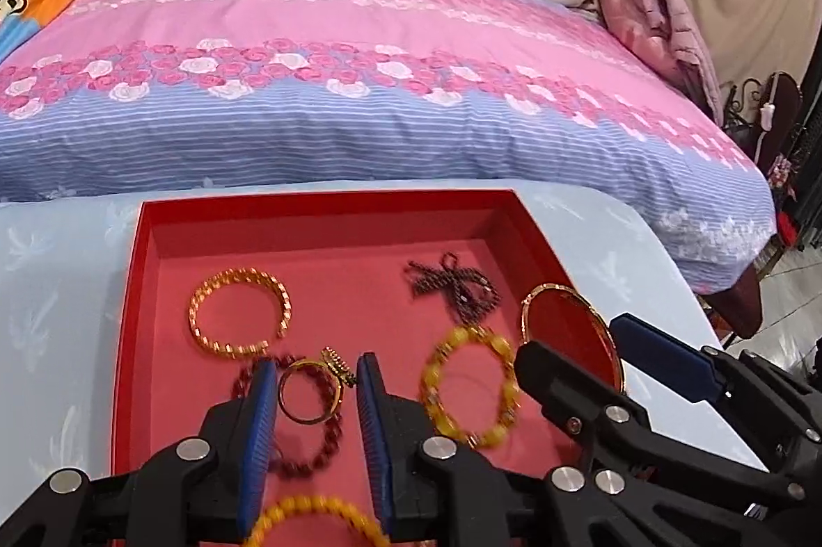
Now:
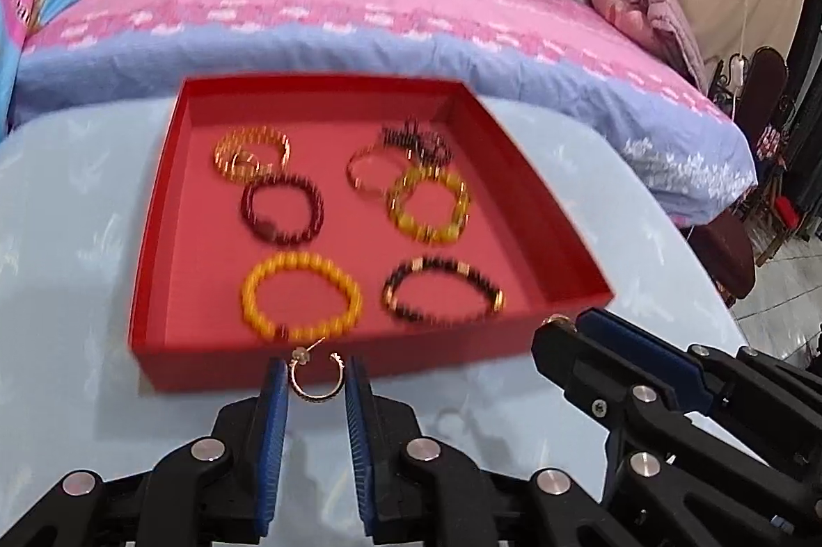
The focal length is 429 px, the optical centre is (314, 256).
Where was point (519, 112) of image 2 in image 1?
[564, 205]
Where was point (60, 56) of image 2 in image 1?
[0, 129]
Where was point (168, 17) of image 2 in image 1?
[131, 69]
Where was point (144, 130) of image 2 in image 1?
[99, 256]
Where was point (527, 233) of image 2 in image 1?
hidden
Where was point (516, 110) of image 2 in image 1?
[560, 201]
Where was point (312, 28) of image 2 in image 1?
[313, 88]
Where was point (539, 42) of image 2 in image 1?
[573, 91]
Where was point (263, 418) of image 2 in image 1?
on the gripper
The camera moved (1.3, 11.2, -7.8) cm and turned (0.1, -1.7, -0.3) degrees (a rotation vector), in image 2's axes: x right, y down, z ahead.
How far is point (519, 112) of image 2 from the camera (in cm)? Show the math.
Match in image 1: (564, 205)
Lens distortion: too large to triangulate
Depth by eye ≈ 41.7 cm
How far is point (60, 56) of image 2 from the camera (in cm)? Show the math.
Match in image 1: (0, 129)
Lens distortion: too large to triangulate
Depth by eye ≈ 38.5 cm
